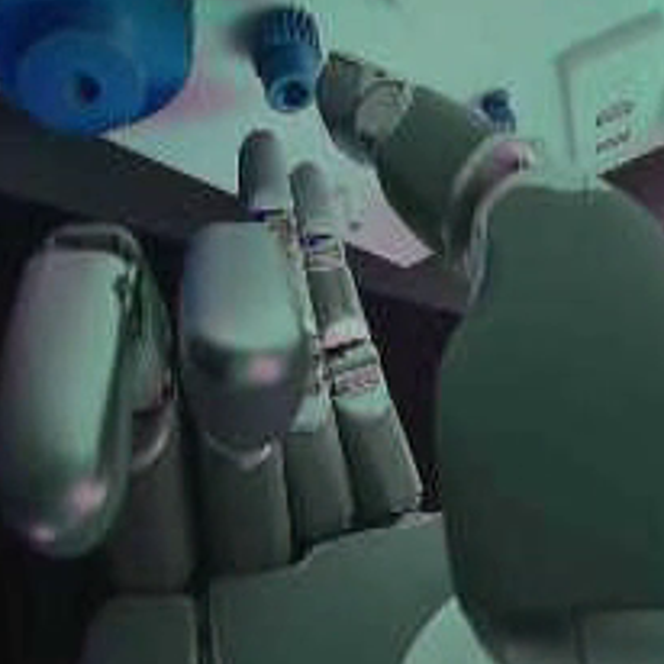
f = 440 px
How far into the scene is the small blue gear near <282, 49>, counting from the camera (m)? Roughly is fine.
0.12

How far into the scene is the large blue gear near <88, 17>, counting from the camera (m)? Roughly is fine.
0.09

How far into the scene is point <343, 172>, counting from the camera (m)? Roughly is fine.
0.21

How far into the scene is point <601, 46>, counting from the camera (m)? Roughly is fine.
0.14

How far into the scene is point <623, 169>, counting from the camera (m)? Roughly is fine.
0.28

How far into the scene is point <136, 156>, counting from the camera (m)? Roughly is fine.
0.18

